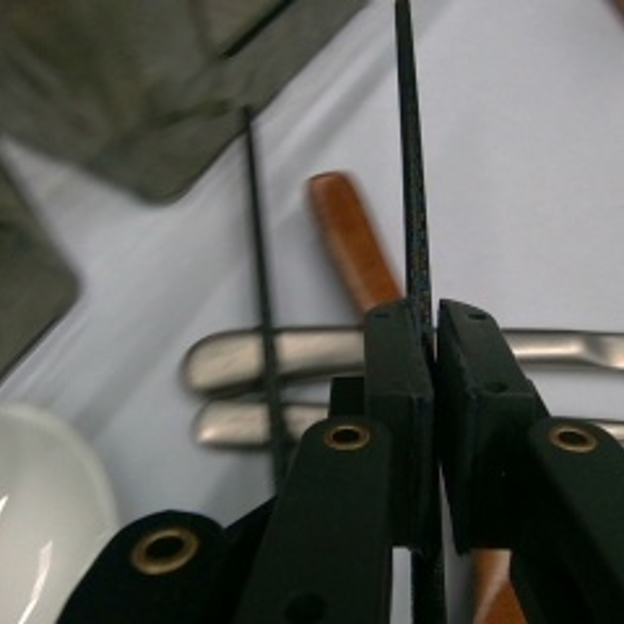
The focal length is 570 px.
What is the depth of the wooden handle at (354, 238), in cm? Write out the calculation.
Physical span ~ 1.4 cm
Edges: (328, 250), (373, 230)
Span in pixels = sqrt((373 - 328)**2 + (250 - 230)**2) = 49 px
Distance from the camera = focal length * physical span / span in pixels = 570 * 1.4 / 49 = 16.3 cm
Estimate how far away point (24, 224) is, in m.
0.134
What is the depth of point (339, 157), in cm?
19.7
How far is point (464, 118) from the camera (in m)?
0.211
